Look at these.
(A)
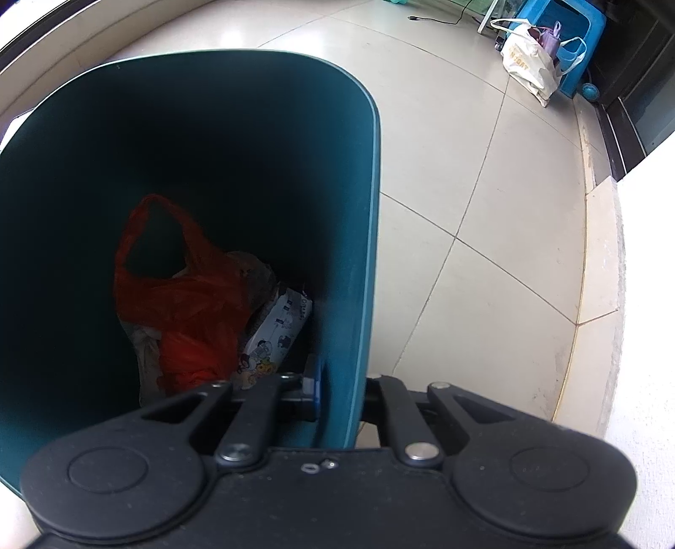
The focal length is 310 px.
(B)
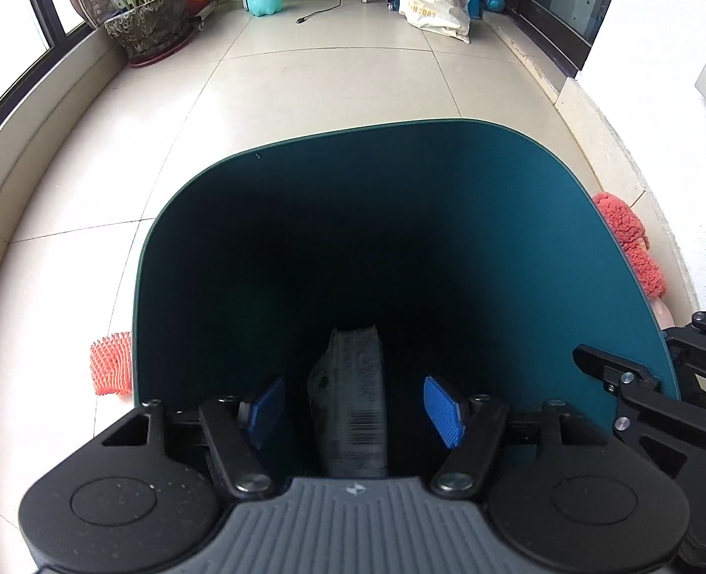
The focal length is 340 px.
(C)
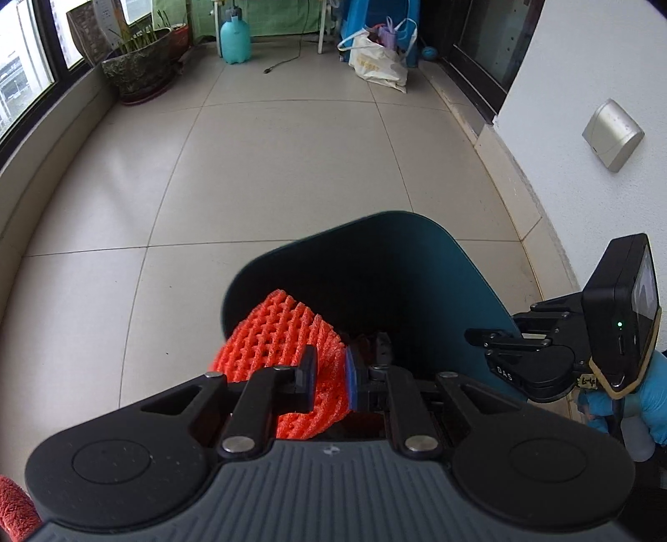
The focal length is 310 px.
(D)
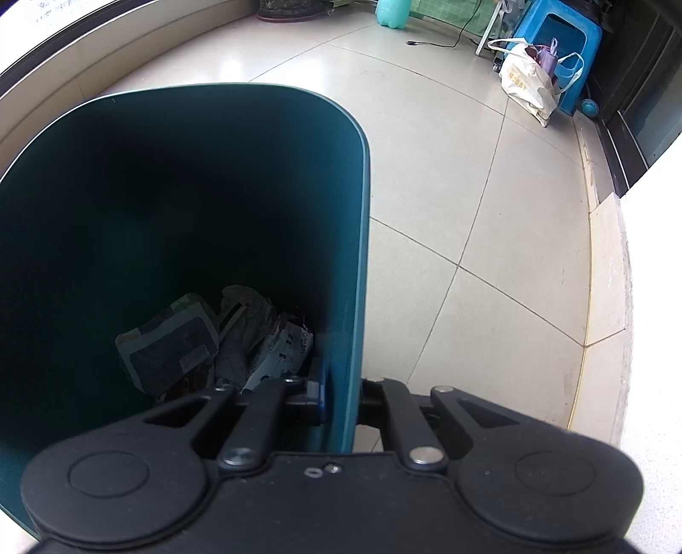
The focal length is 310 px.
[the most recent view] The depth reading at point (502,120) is 26.4in.
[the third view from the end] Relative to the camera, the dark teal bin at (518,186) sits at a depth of 7.2in.
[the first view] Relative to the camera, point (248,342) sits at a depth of 11.6in.
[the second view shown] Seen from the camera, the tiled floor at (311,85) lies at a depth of 25.9in.
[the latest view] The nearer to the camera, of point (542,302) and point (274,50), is point (542,302).
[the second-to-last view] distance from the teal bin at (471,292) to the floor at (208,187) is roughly 24.2in
